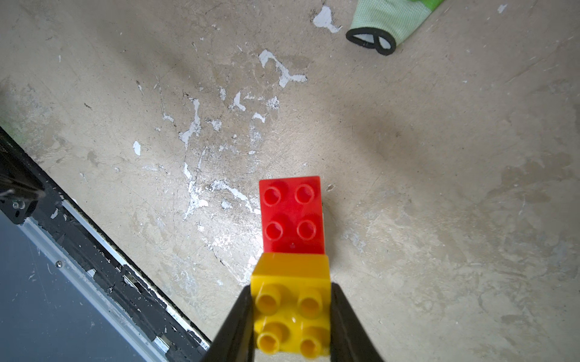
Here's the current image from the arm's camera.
- front-most of the spot at x=152, y=293, the spot at x=313, y=106: the spot at x=313, y=106
- distance camera to the spot at x=526, y=161: 20 centimeters
- range to the spot at x=409, y=55: 21 centimeters
- camera range to the spot at x=220, y=11: 24 centimeters
- the spot at x=204, y=180 distance to camera: 26 centimeters
- measured depth of the spot at x=529, y=57: 19 centimeters
- range the spot at x=409, y=55 to the spot at x=313, y=106: 11 centimeters
